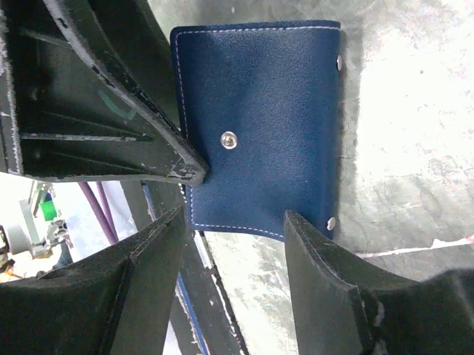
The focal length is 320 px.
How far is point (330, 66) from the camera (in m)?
0.132
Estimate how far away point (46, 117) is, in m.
0.127
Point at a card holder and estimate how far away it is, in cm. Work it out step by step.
Location: (262, 118)
Endpoints: (254, 23), (265, 235)
Size in the image = sqrt((265 - 254)^2 + (235 - 23)^2) = 212 px
Actual size: about 10.0 cm
Depth = focal length * actual size / size in the image = 320 * 10.0 / 212 = 15.1 cm
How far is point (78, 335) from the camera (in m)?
0.057
